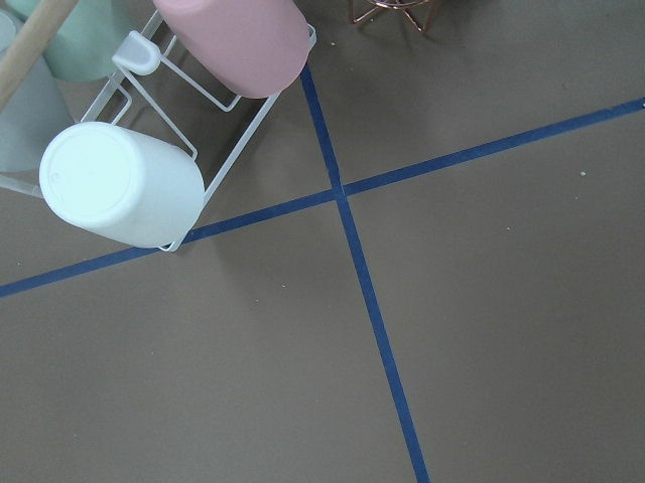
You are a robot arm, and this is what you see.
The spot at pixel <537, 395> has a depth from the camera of 38 centimeters.
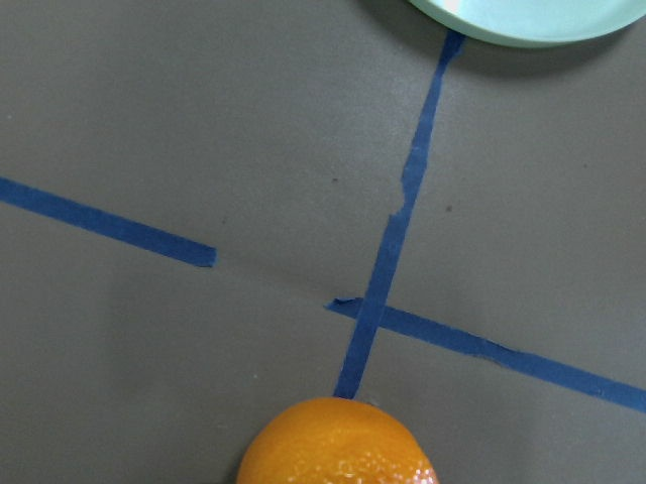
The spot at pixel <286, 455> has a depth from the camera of 15 centimeters.
